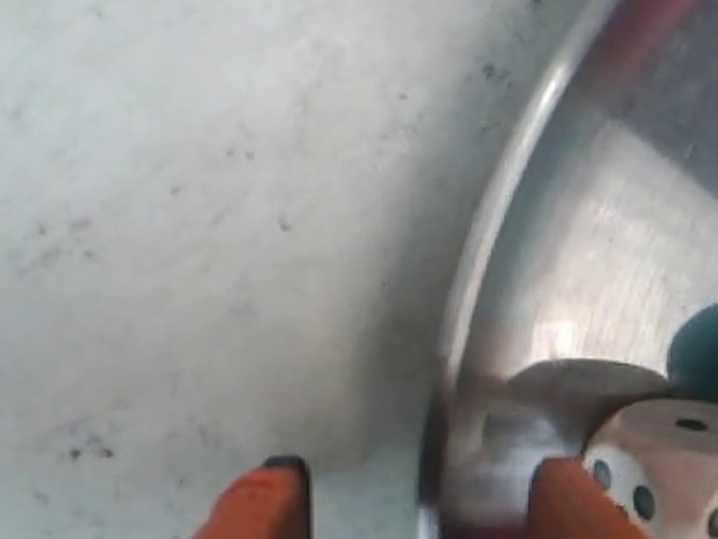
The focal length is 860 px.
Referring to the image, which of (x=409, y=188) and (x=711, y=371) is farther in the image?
(x=711, y=371)

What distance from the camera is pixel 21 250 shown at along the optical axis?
0.383 ft

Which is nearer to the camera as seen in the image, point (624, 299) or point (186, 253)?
point (186, 253)

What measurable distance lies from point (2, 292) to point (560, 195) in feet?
0.270

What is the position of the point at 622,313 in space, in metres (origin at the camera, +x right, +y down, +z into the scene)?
(0.045, 0.008, 0.146)

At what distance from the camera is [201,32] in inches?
4.73

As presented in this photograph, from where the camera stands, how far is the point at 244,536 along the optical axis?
92mm

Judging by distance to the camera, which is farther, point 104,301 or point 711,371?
point 711,371

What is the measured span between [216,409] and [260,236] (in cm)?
2.7

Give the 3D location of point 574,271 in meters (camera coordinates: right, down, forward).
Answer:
(0.036, 0.000, 0.141)

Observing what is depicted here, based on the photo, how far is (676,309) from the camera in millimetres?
150

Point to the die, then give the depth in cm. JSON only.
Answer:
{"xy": [701, 495], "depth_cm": 12.6}

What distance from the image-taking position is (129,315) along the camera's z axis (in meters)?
0.123

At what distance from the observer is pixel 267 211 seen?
4.99 inches

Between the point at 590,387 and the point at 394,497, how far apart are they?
0.126 feet

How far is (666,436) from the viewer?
0.446ft

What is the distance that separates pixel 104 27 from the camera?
0.116 meters

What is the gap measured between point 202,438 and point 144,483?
10 millimetres
